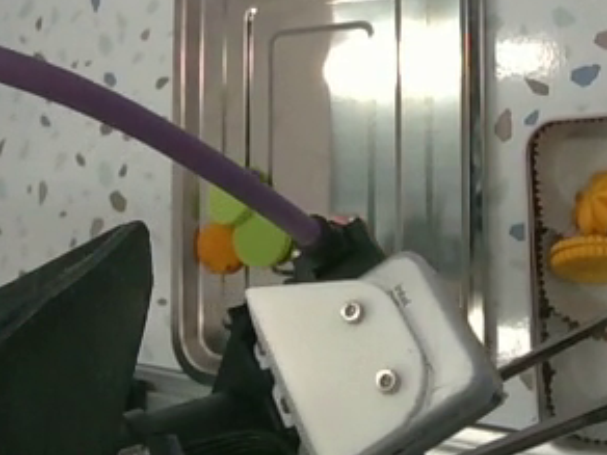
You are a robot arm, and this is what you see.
Compute the depth of point (x=231, y=231) in camera coordinates. A rough figure will do. 0.62 m
Tell me the distance from the viewpoint to point (x=443, y=244). A rough figure will do. 0.53 m
Of point (x=314, y=140) and point (x=111, y=48), is the latter farther from the camera? yes
what depth is point (x=466, y=30) at
A rough figure will do. 0.51 m
Looking at this photo, what's the depth of point (x=578, y=383)? A rough figure will do. 0.47 m
Determine the distance from point (x=111, y=48) to point (x=86, y=204). A rough figure will do. 0.13 m
